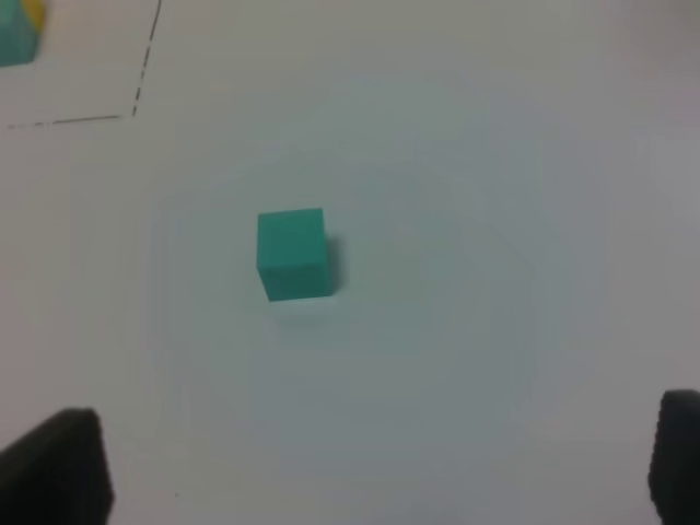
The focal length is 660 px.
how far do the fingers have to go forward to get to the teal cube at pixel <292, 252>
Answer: ~0.264 m
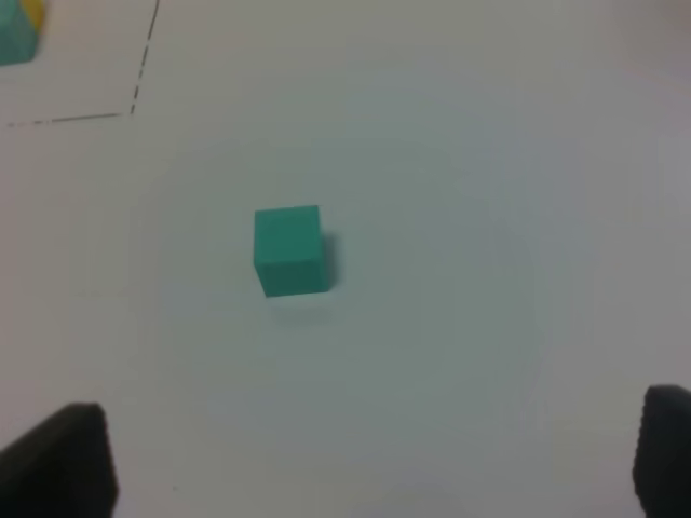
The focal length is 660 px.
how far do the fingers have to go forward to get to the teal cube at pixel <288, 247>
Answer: ~0.264 m
